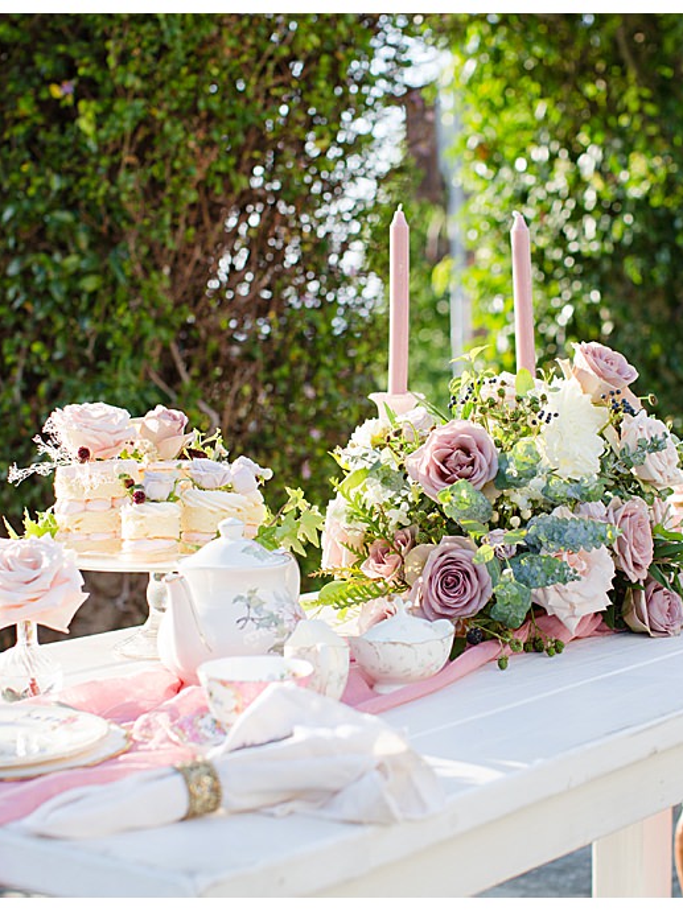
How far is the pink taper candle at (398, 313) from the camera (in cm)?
161.9
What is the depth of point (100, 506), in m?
1.521
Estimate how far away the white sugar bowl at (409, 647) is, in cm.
135.2
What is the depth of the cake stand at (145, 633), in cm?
150.1
